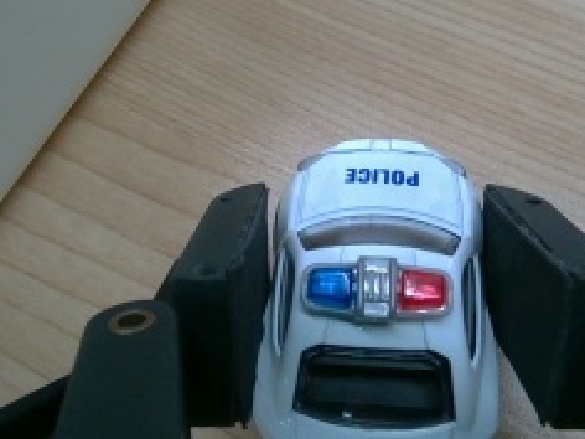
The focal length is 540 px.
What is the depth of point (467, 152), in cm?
12.6
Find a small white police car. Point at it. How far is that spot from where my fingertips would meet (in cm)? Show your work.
Where the fingertips would meet: at (371, 229), depth ≈ 11.2 cm
Small white police car: at (375, 398), depth ≈ 8.0 cm
Forward = object depth - fingertip depth = 8.0 - 11.2 = -3.2 cm
Right of the fingertips ≈ -0.2 cm
Down from the fingertips ≈ 2.3 cm
Straight-line distance = √(forward² + right² + down²) = √((-3.2)² + (-0.2)² + 2.3²) = 3.9 cm
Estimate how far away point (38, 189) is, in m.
0.132
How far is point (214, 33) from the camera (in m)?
0.145
